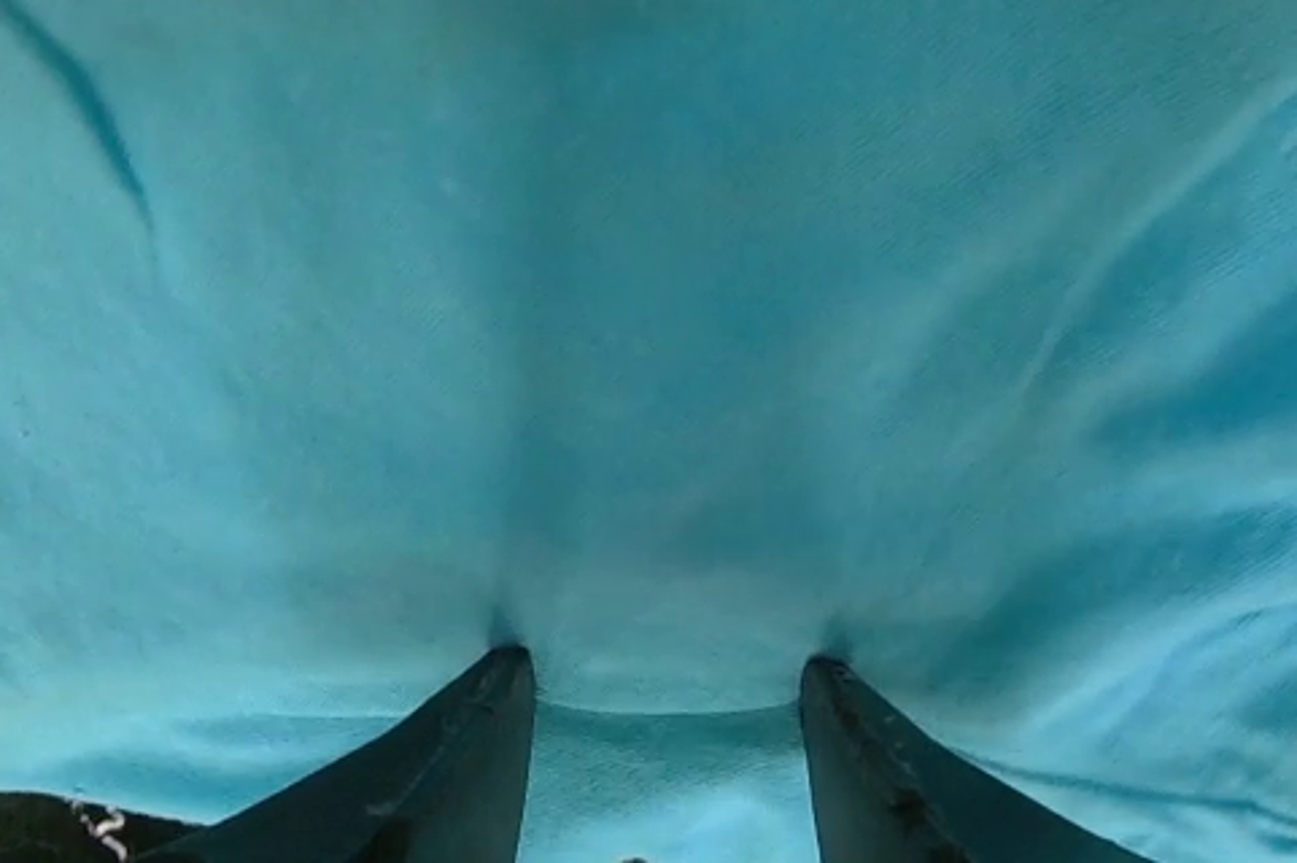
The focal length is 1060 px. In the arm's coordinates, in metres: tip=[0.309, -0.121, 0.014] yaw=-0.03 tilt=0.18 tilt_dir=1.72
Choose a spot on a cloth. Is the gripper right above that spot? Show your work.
Cloth: at (985, 292)
Spot straight below the gripper: (667, 680)
Gap right in the picture ≈ 0.033 m
Gap up in the picture ≈ 0.059 m
Picture right, in the arm's axes = (cos(yaw), sin(yaw)) = (cos(-0.03), sin(-0.03)) = (1.000, -0.030)
Picture up, in the arm's axes = (-sin(yaw), cos(yaw)) = (0.030, 1.000)
Move = gap right × picture right + gap up × picture up = 0.033 × (1.000, -0.030) + 0.059 × (0.030, 1.000) = (0.035, 0.058) m
Goal = tip + move = (0.309, -0.121) + (0.035, 0.058) = (0.344, -0.063) m
Length of the move = √(0.035² + 0.058²) = 0.068 m
Lined up (within 0.02 m)? 0.068 ≥ 0.02, so no
